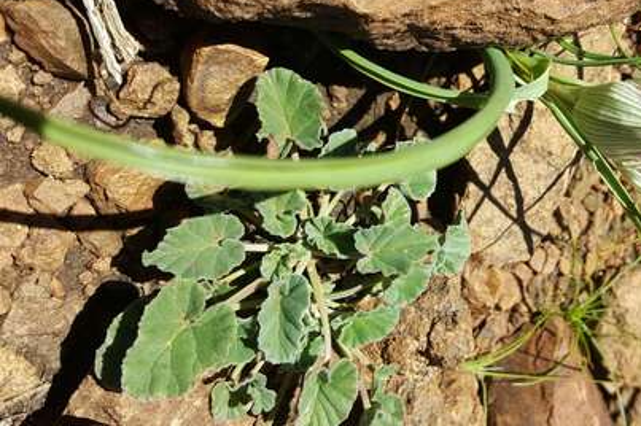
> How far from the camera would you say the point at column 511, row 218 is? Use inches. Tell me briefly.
Somewhere near 12.5 inches.
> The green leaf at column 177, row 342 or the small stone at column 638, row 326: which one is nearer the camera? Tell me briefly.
The green leaf is the nearer one.
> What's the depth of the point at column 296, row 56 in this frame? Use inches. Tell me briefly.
It's about 11.2 inches away.
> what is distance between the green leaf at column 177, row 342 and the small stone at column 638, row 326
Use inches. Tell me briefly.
Approximately 5.6 inches.
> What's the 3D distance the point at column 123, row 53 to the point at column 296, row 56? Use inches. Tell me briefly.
Close to 1.5 inches.
